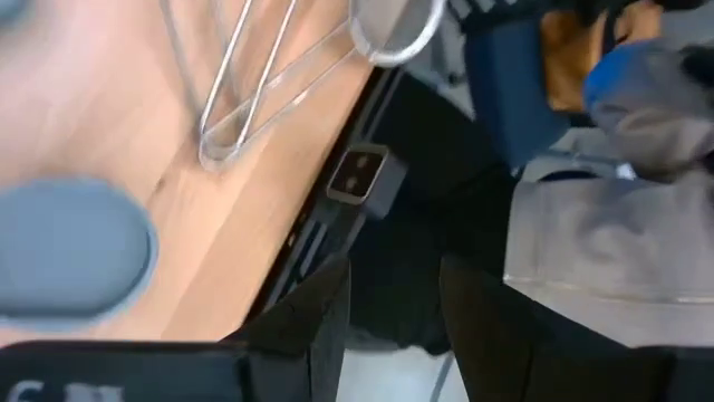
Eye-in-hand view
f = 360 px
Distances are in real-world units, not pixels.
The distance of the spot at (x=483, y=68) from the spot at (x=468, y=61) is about 4.7 cm.
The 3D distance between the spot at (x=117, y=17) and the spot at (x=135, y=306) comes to 16.3 cm.
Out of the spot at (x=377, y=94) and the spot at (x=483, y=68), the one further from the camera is the spot at (x=483, y=68).
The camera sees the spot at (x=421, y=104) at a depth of 50.8 cm.
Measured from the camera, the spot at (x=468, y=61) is 96.3 cm away.
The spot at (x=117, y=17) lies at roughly 19.0 cm from the camera.
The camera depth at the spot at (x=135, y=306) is 21.5 cm.
